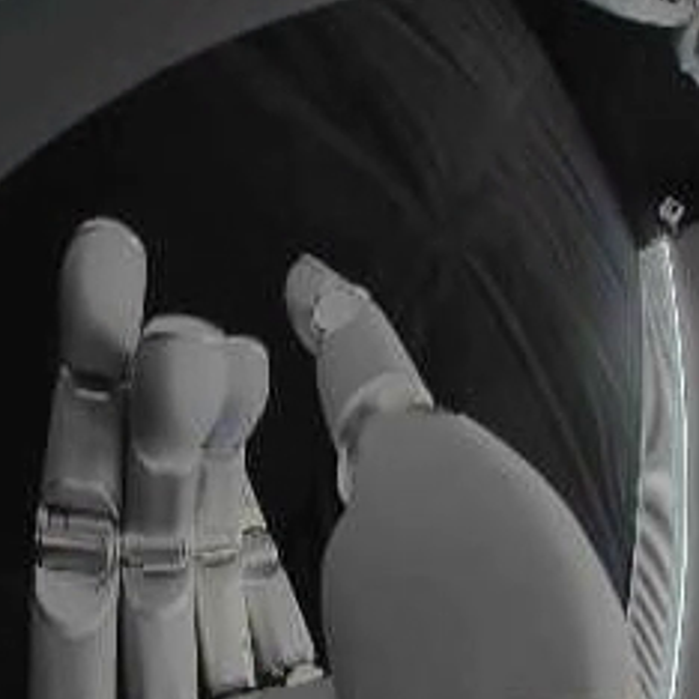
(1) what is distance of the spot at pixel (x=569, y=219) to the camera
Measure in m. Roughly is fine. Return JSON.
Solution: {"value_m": 1.76}
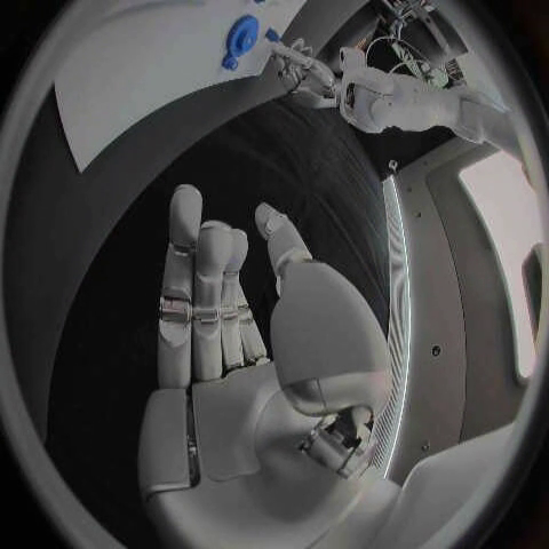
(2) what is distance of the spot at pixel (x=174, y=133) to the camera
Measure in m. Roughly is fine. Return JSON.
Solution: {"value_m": 0.19}
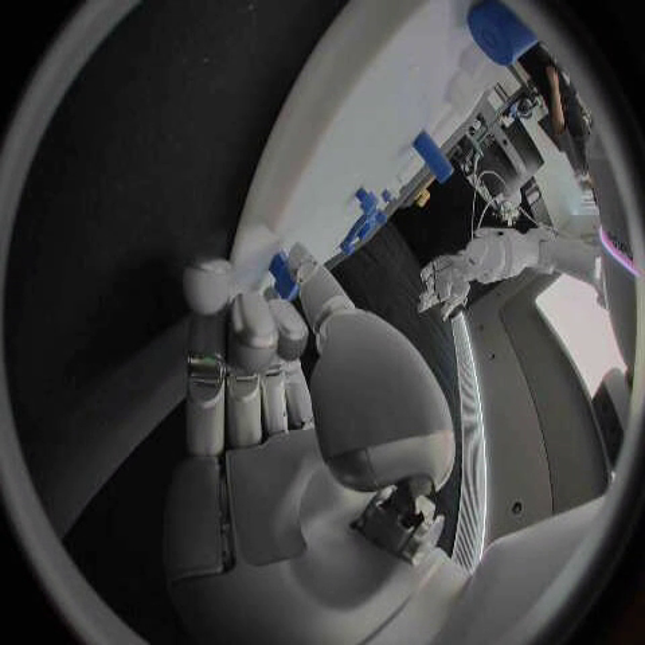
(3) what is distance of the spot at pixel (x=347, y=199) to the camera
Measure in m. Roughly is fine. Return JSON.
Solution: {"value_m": 0.12}
